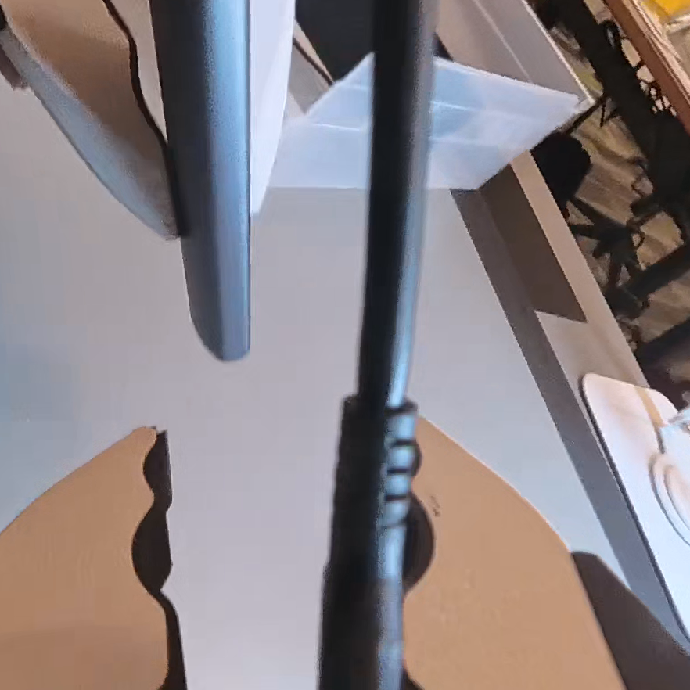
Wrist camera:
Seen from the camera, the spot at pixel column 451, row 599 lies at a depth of 8.0 cm.
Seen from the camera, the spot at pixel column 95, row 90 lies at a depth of 15.2 cm.
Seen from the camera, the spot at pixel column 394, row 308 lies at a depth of 7.0 cm.
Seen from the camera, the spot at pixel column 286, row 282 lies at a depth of 35.2 cm.
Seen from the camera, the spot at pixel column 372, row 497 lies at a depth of 6.7 cm.
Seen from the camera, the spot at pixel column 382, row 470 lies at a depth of 6.8 cm.
